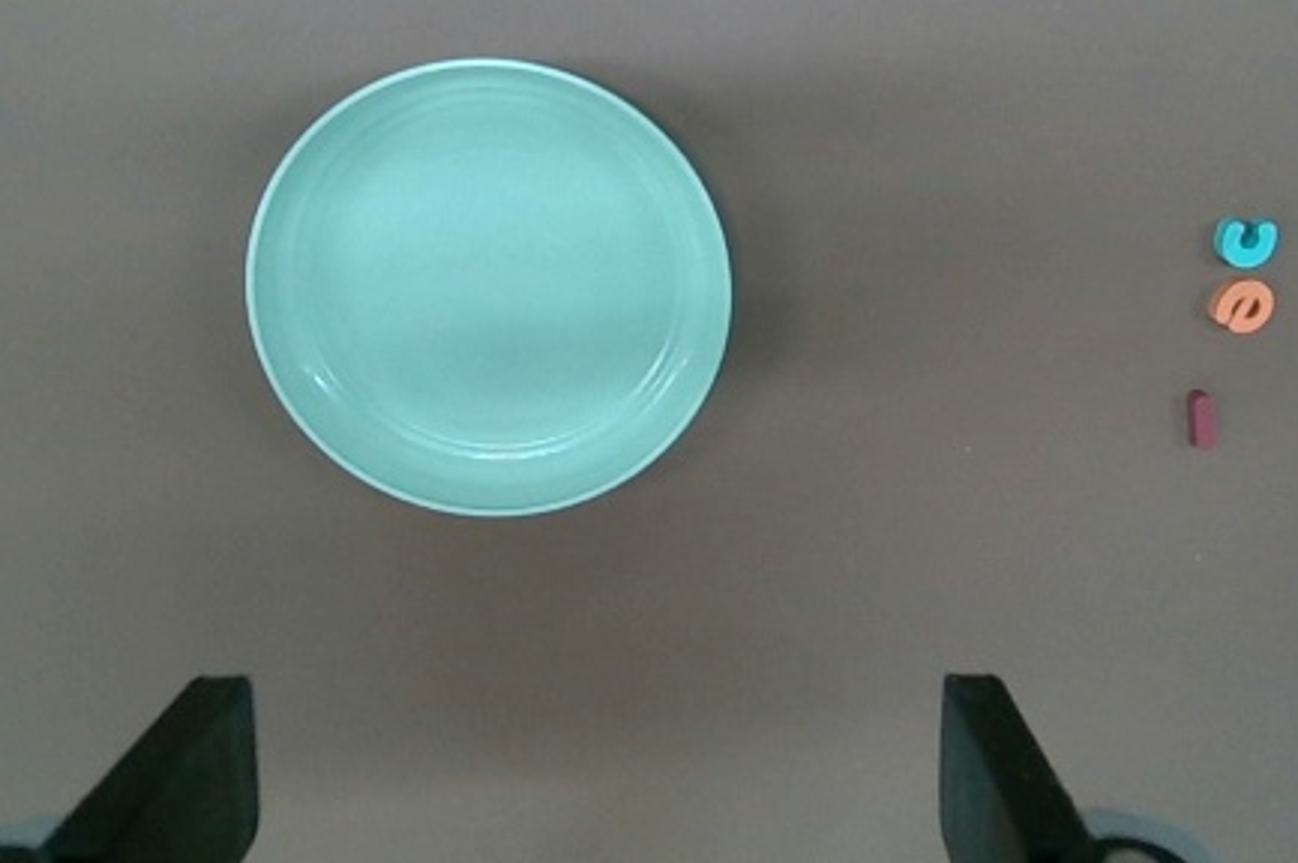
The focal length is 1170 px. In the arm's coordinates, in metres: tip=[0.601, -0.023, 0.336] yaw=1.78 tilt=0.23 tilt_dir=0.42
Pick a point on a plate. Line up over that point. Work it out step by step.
Plate: at (490, 271)
Where the gripper would land: (607, 161)
Offset right in the image ≈ -0.052 m
Offset up in the image ≈ -0.046 m
Image right, in the arm's axes = (cos(yaw), sin(yaw)) = (cos(1.78), sin(1.78)) = (-0.208, 0.978)
Image up, in the arm's axes = (-sin(yaw), cos(yaw)) = (-0.978, -0.208)
Move = offset right × image right + offset up × image up = -0.052 × (-0.208, 0.978) + (-0.046) × (-0.978, -0.208) = (0.056, -0.041) m
Goal = tip + move = (0.601, -0.023) + (0.056, -0.041) = (0.657, -0.064) m
Length of the move = √(0.056² + (-0.041)²) = 0.069 m
Lined up before the move (within 0.02 m)? 0.069 ≥ 0.02, so no
